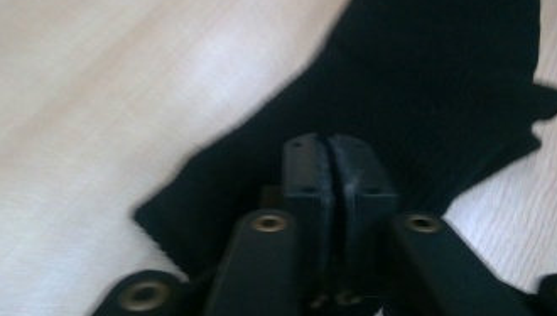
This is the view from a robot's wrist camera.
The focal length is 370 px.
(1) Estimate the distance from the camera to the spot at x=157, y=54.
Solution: around 15.3 cm
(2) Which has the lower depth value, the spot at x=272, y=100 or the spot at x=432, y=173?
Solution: the spot at x=432, y=173
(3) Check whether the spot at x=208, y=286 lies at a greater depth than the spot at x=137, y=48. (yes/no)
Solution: no
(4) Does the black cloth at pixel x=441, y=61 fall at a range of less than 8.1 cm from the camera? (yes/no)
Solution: no
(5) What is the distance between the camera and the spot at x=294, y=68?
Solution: around 15.3 cm
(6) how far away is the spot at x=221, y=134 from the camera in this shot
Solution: around 13.7 cm
